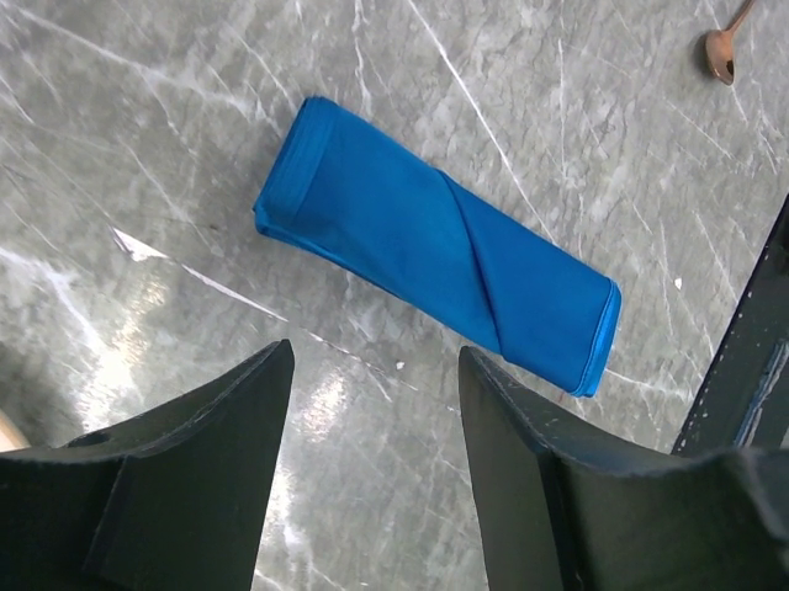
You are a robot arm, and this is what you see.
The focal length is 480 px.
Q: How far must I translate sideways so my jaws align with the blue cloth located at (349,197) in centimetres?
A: left by 1.9 centimetres
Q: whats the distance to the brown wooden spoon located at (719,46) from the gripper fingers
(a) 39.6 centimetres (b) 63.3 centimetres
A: (a)
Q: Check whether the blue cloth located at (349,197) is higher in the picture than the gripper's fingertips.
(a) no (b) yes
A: (b)
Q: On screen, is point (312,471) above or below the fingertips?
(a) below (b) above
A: (a)
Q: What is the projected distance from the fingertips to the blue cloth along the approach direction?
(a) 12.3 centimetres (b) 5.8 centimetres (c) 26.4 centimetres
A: (a)
